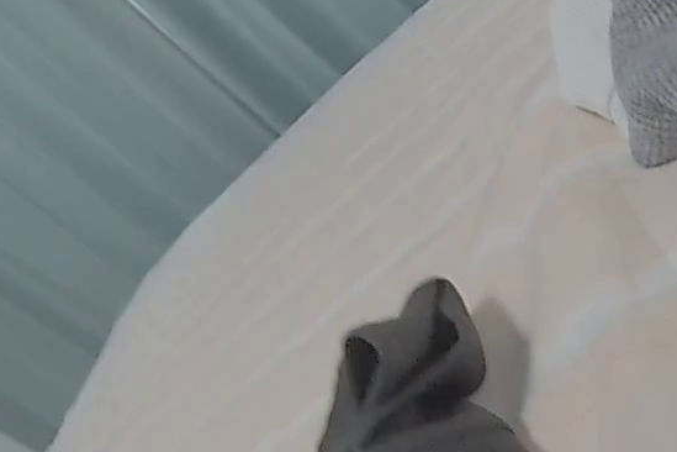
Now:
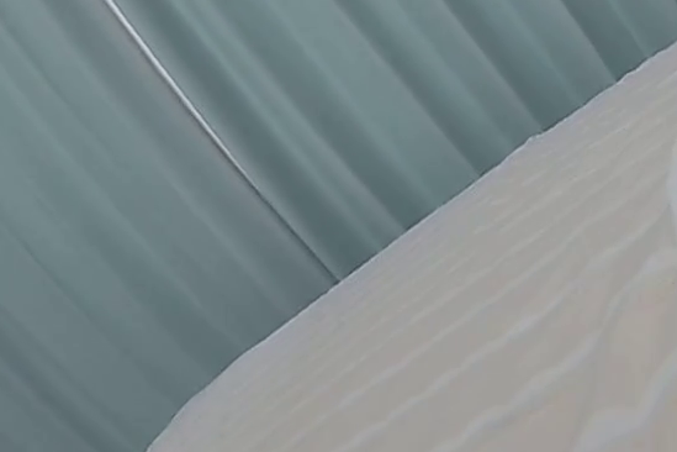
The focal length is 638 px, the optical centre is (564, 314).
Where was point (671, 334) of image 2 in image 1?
[552, 155]
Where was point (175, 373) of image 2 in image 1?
[132, 251]
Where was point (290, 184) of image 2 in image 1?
[221, 45]
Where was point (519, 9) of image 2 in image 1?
out of view
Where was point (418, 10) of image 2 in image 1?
out of view
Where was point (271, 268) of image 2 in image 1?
[213, 132]
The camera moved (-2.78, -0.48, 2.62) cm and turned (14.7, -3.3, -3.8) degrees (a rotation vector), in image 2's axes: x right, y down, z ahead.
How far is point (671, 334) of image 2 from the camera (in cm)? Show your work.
Match in image 1: (552, 155)
Lens distortion: small
With the camera's turn undone = (552, 155) rotated by (-14.7, 3.3, 3.8) degrees = (594, 322)
Parallax in x = 594 - 671 = -77 px
Pixels from centre = 594 - 564 = 30 px
Depth = (focal length * move right - pixels from centre * move ahead) / parallax = (638 * (-2.78) - 30 * 2.62) / (-77) = (-1773.64 - 78.6) / (-77) = -1852.24 / (-77) = 24.1 cm
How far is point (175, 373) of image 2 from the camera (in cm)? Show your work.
Match in image 1: (132, 251)
Lens distortion: too large to triangulate
Depth by eye ~ 159.9 cm
